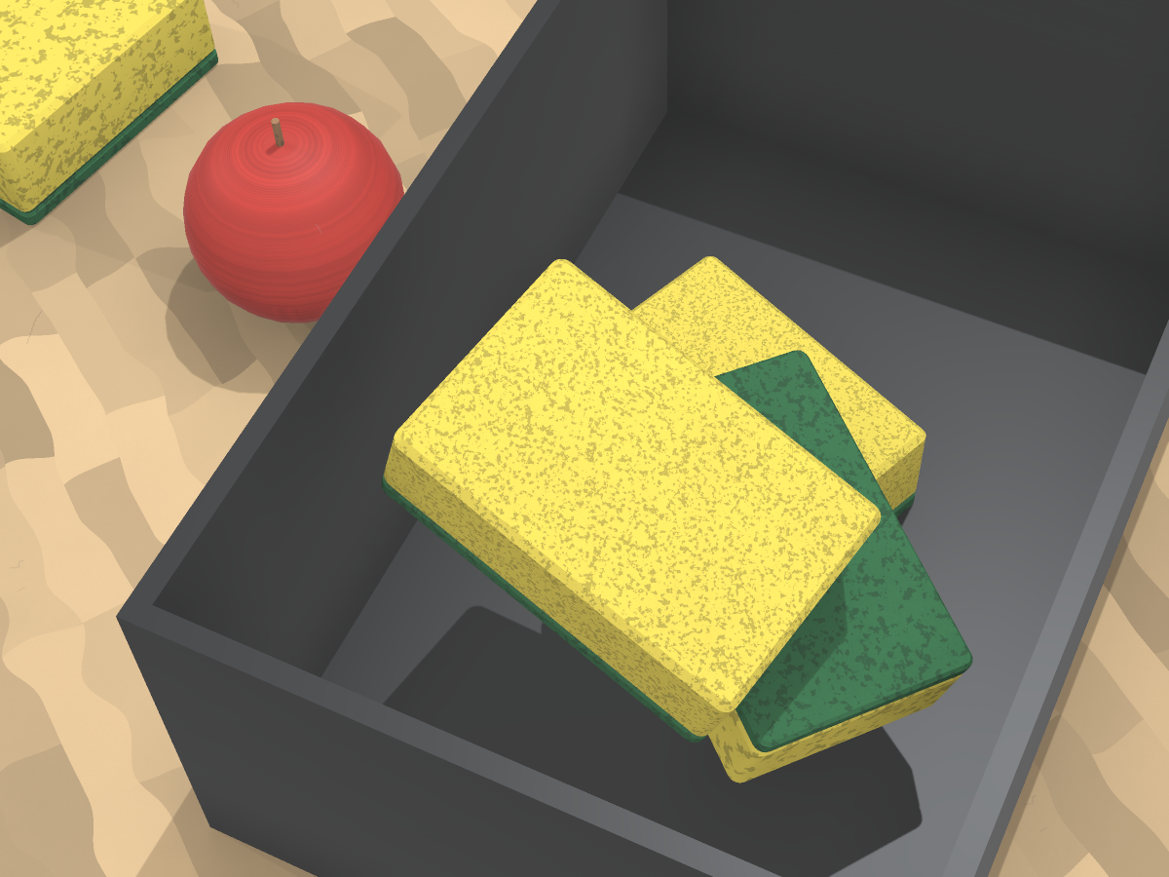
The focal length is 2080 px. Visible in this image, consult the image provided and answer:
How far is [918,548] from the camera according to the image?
24.34 inches

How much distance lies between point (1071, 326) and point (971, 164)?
0.202 ft

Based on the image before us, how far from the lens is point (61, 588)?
624 mm

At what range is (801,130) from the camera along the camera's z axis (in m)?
0.696

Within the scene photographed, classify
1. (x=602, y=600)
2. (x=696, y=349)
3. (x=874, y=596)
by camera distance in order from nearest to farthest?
(x=602, y=600)
(x=874, y=596)
(x=696, y=349)

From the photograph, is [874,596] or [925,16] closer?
[874,596]

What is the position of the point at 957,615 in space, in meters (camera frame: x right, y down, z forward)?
(0.108, 0.051, 0.605)

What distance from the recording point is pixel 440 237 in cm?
56.6

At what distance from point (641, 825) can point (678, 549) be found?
3.04 inches

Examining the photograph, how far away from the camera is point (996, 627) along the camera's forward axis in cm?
60.3

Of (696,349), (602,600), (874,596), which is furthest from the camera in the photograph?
(696,349)

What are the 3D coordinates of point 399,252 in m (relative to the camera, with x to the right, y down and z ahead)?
(-0.048, -0.049, 0.543)

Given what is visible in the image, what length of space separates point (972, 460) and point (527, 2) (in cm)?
24.8

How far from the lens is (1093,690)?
594mm

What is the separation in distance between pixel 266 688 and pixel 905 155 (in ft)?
1.029

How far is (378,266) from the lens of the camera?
535 millimetres

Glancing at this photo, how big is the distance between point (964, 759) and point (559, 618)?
0.139 meters

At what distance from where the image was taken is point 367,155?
2.108 feet

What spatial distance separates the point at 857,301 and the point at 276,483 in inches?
9.03

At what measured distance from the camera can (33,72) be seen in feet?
2.262

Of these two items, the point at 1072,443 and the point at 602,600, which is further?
the point at 1072,443

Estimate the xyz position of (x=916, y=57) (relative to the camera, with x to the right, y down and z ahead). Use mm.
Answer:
(103, -118, 646)

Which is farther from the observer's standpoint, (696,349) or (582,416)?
(696,349)
